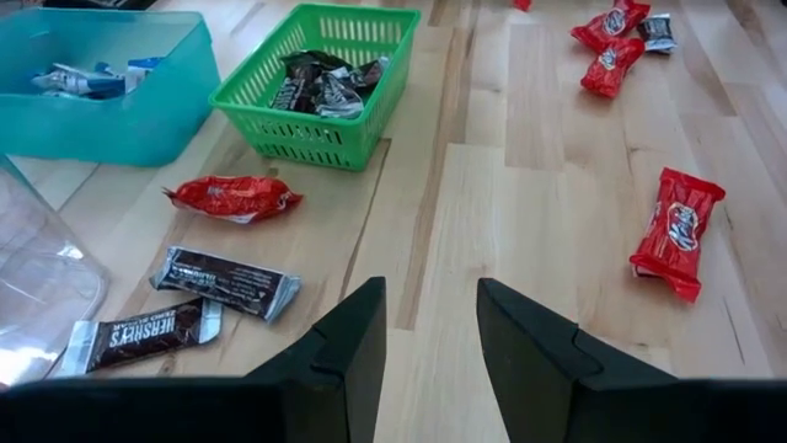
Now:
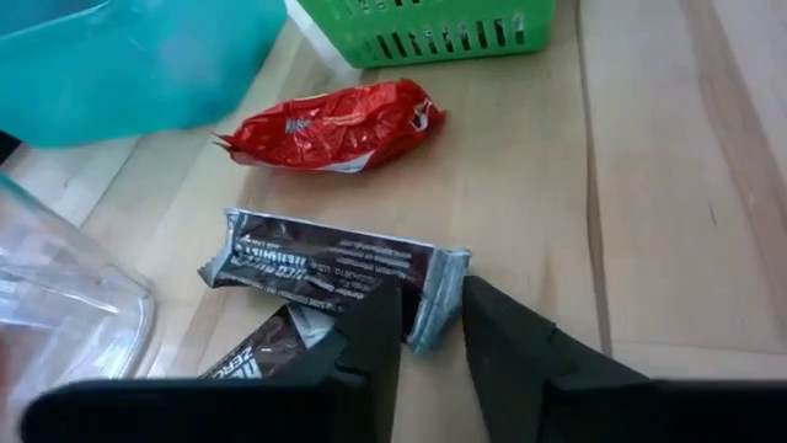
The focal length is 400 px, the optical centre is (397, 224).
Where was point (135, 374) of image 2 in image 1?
[92, 318]
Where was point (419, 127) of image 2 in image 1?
[281, 206]
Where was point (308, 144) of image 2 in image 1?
[219, 202]
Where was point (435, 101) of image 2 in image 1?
[295, 191]
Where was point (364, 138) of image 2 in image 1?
[252, 205]
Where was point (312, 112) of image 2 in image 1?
[225, 185]
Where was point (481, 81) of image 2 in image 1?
[326, 181]
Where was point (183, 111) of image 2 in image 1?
[134, 151]
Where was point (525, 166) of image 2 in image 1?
[331, 235]
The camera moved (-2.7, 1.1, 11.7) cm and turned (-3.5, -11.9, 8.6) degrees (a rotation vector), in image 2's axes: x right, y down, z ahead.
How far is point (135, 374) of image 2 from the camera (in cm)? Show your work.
In image 1: (92, 318)
Lens distortion: small
With the camera's turn undone = (92, 318) rotated by (3.5, 11.9, -8.6) degrees = (222, 316)
Disparity in x = 222 - 135 = 87 px
Pixels from centre = 222 - 397 = -175 px
Depth = (focal length * move right - pixels from centre * move ahead) / disparity = (400 * (-2.7) - (-175) * 11.7) / 87 = (-1080 - (-2047.5)) / 87 = 967.5 / 87 = 11.1 cm
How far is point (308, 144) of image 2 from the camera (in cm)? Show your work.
In image 1: (219, 202)
Lens distortion: small
With the camera's turn undone = (219, 202) rotated by (3.5, 11.9, -8.6) degrees = (308, 199)
Disparity in y = 199 - 144 = 55 px
Pixels from centre = 199 - 224 = -25 px
Depth = (focal length * move down - pixels from centre * move ahead) / disparity = (400 * 1.1 - (-25) * 11.7) / 55 = (440 - (-292.5)) / 55 = 732.5 / 55 = 13.3 cm
